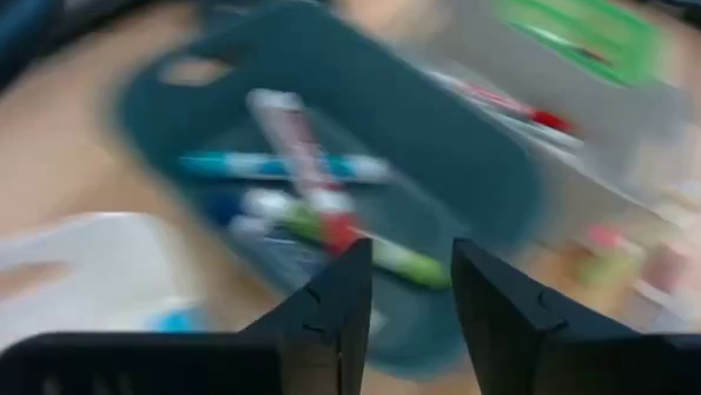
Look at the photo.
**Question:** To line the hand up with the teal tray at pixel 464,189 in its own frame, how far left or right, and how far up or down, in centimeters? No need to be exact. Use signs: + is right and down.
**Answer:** (5, 3)

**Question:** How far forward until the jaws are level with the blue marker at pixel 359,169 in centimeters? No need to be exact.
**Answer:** 16

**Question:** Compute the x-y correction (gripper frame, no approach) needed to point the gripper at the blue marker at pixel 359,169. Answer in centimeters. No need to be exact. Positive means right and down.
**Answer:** (-2, 2)

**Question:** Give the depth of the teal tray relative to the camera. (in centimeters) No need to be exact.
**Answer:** 26

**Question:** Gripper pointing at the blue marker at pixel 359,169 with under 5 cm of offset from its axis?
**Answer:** yes

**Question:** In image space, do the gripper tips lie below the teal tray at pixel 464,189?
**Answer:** yes

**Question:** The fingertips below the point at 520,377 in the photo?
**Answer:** no

